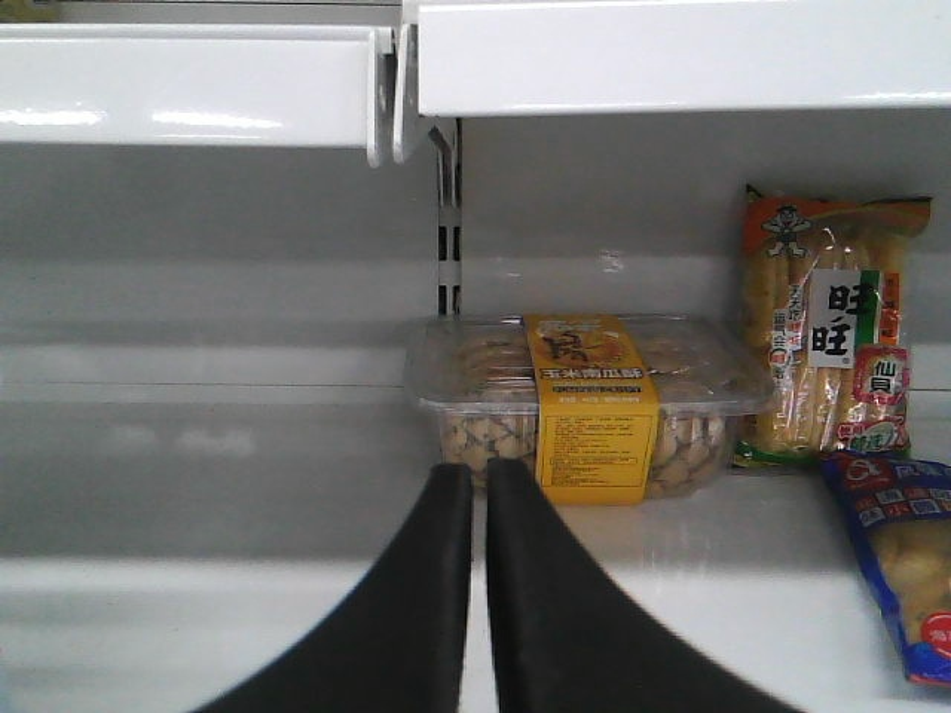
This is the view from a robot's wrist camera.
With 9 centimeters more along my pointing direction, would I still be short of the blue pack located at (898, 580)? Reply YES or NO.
YES

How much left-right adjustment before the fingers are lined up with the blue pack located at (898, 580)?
9.1 inches right, approximately.

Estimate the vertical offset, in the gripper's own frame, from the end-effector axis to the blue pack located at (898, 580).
It's 7.7 inches down.

